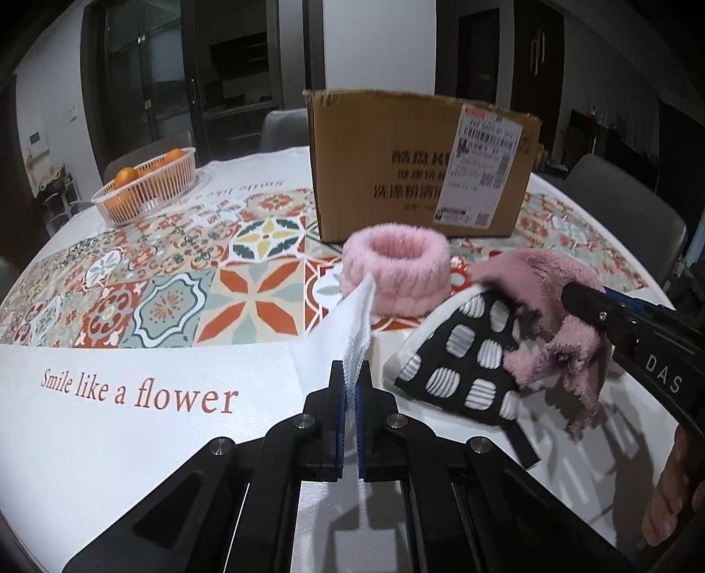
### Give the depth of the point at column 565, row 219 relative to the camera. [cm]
34.6 centimeters

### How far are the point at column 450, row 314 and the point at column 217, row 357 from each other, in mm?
158 millimeters

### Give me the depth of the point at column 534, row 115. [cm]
167.6 centimeters

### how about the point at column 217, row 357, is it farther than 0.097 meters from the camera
Yes

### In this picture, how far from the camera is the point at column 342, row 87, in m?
1.066 meters

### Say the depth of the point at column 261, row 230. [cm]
30.1 centimeters

